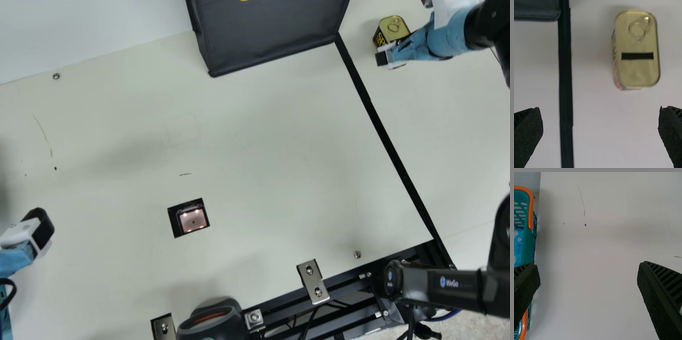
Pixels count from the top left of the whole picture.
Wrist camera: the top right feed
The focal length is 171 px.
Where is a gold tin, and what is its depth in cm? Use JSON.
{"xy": [636, 68], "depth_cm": 21.9}
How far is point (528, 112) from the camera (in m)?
0.104
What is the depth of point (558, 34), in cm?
25.1
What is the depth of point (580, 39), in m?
0.255
